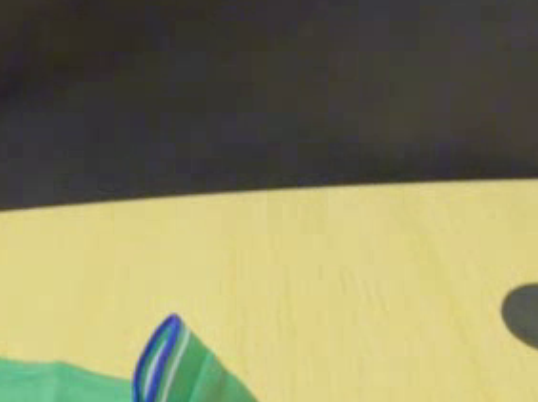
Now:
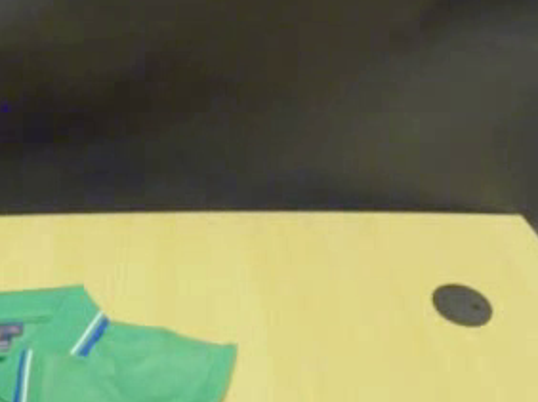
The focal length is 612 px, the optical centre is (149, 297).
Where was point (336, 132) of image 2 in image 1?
[348, 69]
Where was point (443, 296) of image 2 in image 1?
[520, 303]
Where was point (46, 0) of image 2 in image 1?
out of view
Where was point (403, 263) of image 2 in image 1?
[459, 257]
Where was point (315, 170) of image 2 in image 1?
[328, 129]
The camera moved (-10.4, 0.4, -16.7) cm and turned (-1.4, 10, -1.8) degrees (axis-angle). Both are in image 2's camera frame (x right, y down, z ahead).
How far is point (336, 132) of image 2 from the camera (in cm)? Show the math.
Match in image 1: (348, 69)
Lens distortion: too large to triangulate
Depth by eye: about 52.6 cm
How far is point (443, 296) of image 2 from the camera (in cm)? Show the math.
Match in image 1: (520, 303)
Lens distortion: too large to triangulate
Depth by eye: about 47.1 cm
